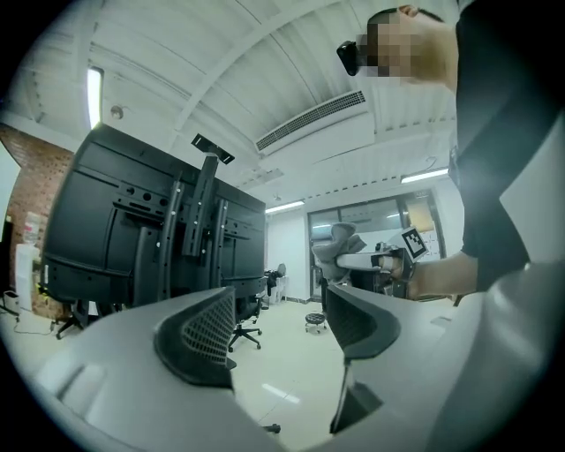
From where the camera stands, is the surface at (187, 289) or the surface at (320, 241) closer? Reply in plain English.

That would be the surface at (187, 289).

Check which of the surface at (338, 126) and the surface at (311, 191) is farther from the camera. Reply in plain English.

The surface at (311, 191), it's more distant.

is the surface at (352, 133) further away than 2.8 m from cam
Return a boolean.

false

